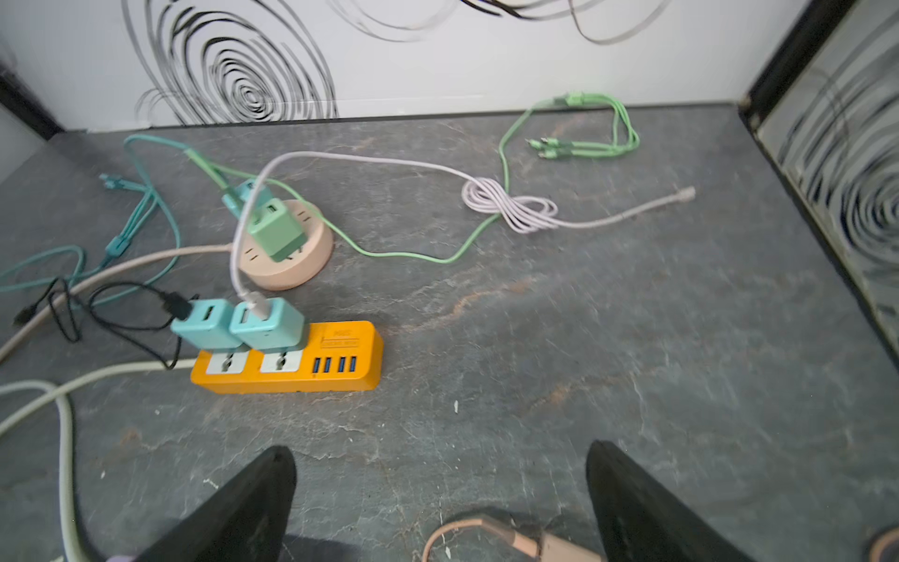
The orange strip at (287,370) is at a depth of 262 millimetres.
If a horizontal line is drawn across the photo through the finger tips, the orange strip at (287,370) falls above it.
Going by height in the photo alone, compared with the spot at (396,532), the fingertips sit higher.
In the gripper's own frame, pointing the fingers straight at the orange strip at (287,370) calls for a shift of 124 millimetres to the left and 94 millimetres down.
